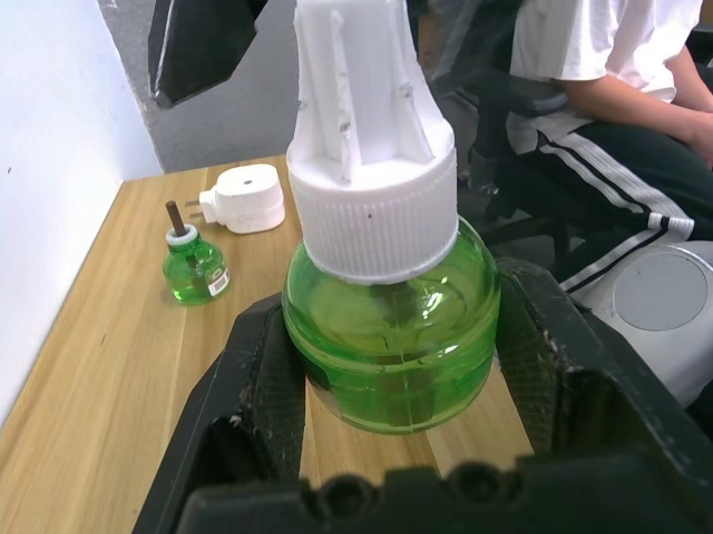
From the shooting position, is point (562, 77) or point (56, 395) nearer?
point (56, 395)

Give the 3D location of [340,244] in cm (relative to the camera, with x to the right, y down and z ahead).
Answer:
(-0.3, -0.3, 6.8)

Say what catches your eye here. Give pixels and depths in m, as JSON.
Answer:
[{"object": "mosquito repellent heater", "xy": [247, 199], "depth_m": 0.376}]

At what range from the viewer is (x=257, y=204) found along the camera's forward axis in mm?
380

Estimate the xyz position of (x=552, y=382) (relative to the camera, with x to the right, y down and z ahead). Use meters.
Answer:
(0.029, 0.017, 0.065)

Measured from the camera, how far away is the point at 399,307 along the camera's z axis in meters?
0.073

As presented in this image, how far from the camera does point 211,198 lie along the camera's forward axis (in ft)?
1.286

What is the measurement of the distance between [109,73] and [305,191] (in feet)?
2.023

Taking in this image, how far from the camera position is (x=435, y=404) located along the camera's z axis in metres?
0.084

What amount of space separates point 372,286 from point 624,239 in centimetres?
90.1

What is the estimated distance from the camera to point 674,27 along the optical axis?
834mm

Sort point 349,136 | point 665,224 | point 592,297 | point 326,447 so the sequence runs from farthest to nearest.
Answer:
point 665,224, point 592,297, point 326,447, point 349,136

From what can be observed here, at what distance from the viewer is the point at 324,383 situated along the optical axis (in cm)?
8.2

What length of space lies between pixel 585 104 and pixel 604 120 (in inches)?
2.01

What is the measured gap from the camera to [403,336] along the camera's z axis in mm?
74

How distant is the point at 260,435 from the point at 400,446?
0.174 meters

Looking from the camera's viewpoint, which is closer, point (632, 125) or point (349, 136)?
point (349, 136)

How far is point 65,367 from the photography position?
11.30 inches
